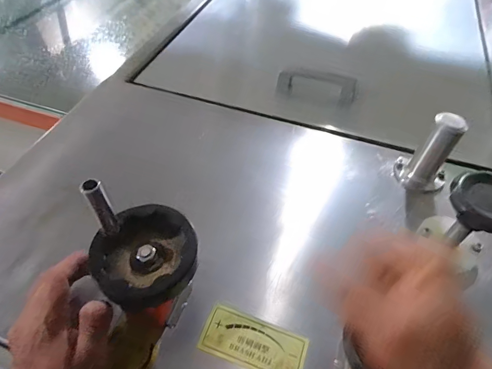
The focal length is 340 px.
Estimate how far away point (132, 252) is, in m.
0.253
